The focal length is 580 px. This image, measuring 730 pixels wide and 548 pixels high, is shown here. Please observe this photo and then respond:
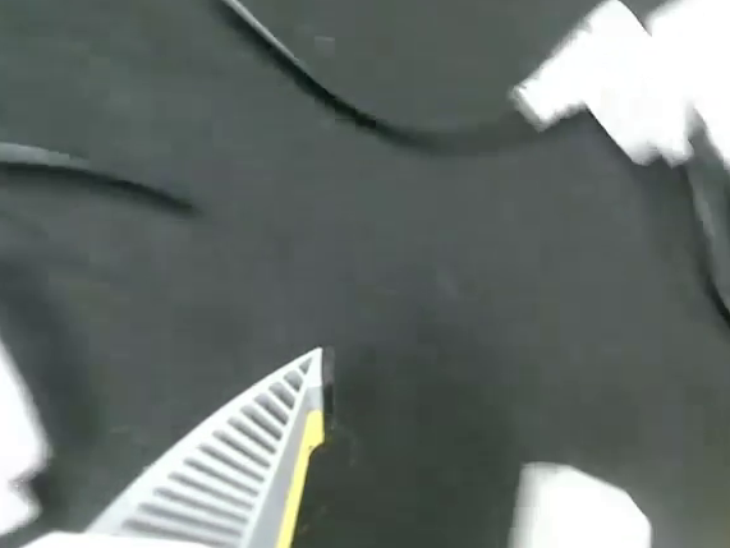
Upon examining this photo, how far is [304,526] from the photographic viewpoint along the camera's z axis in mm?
156

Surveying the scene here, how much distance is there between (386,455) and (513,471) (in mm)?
47

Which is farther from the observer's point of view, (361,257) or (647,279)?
(647,279)

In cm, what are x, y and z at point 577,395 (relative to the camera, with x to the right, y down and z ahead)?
(7.8, 4.5, 21.4)

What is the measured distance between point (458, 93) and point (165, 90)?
114 mm

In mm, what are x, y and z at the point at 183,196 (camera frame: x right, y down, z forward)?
(-53, -23, 169)

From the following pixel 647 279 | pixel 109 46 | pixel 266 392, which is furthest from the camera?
pixel 647 279

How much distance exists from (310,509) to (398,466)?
0.030m

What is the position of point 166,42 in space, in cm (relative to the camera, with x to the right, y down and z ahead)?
(-6.2, -7.2, 18.2)

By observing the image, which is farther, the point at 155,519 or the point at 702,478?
the point at 702,478

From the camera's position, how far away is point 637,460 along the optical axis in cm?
21.7

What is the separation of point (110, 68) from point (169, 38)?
0.022 m

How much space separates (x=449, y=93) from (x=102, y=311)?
0.153m

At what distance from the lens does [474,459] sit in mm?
186

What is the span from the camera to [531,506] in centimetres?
18.9

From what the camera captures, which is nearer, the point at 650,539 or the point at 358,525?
the point at 358,525

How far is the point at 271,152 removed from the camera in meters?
0.187

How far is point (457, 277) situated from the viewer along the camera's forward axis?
20.5 centimetres

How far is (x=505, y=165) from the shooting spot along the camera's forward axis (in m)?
0.233

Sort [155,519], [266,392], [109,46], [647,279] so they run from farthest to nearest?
[647,279], [109,46], [266,392], [155,519]

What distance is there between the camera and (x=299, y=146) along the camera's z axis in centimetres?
19.2

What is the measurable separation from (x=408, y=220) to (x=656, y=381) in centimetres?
12.3

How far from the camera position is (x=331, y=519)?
0.160 meters
